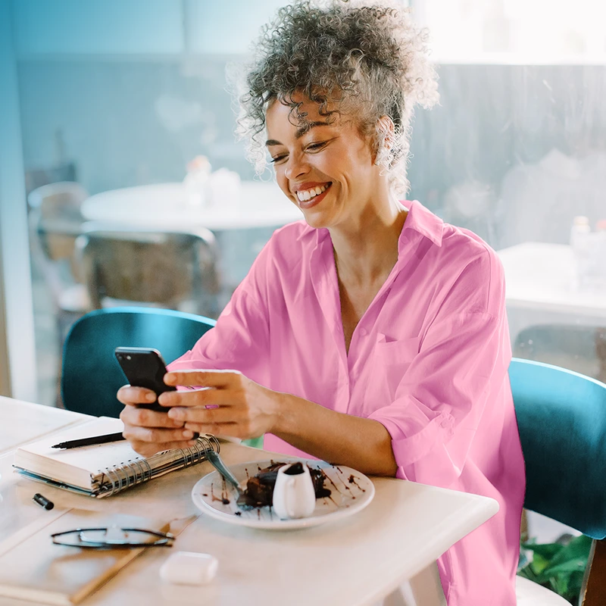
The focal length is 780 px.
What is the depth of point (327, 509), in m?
1.06
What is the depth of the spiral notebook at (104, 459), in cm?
118.5
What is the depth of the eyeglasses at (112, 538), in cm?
97.9
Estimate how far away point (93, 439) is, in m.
1.26
